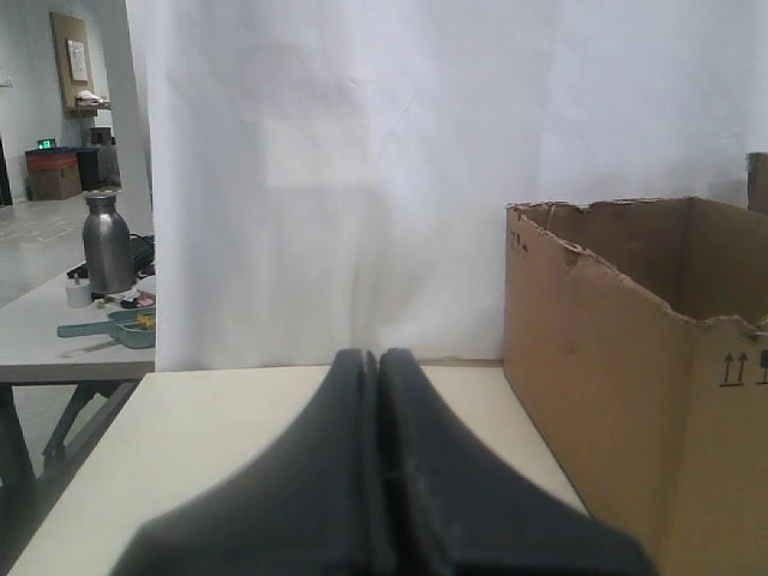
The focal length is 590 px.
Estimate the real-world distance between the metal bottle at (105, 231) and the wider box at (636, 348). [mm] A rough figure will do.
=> 866 mm
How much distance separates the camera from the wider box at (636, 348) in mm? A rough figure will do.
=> 375 mm
